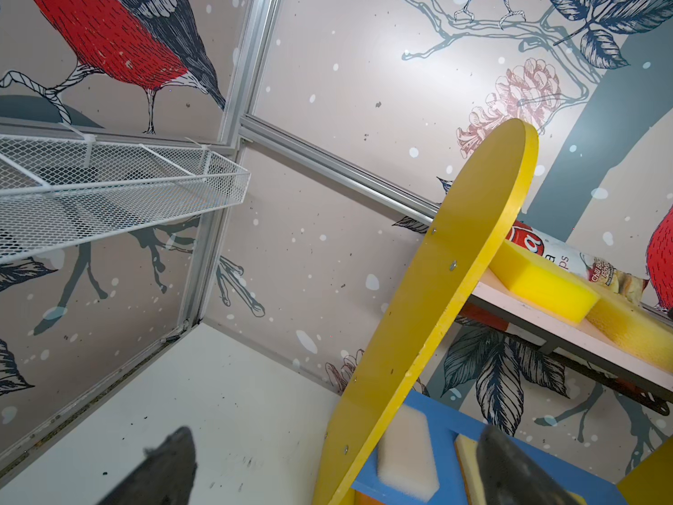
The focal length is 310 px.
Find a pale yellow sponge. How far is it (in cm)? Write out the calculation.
Position in the image: (635, 332)
Edge pixels: (632, 354), (654, 319)
Size in the image = √((654 − 632)² + (354 − 319)²) = 41 px
True size ≈ 3.6 cm
Depth = focal length × true size / size in the image = 310 × 3.6 / 41 = 27.2 cm
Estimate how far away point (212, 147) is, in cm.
50.9
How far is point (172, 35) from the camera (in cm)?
39.2
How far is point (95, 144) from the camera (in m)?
0.308
